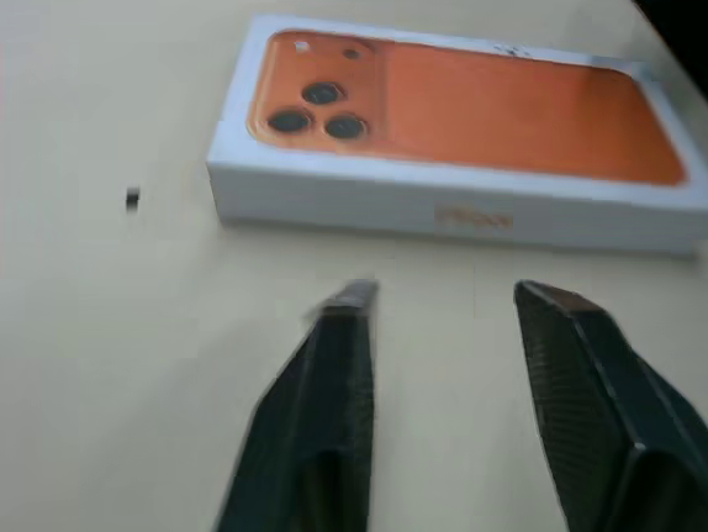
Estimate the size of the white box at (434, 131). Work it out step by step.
Real size ≈ 18.9 cm
Endpoints: (222, 115), (698, 152)
Size in pixels = sqrt((698 - 222)^2 + (152 - 115)^2) = 477 px
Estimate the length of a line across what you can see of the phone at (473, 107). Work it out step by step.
Real size ≈ 16.7 cm
Endpoints: (256, 85), (660, 127)
Size in pixels = sqrt((660 - 256)^2 + (127 - 85)^2) = 406 px
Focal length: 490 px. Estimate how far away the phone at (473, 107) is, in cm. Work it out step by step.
Depth = focal length * real size / size in pixels = 490 * 16.7 / 406 = 20.2 cm
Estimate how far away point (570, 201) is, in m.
0.172
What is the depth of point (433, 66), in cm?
20.5
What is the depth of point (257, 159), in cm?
16.1
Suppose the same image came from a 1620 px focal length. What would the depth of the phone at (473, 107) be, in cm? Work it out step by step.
Depth = focal length * real size / size in pixels = 1620 * 16.7 / 406 = 66.6 cm
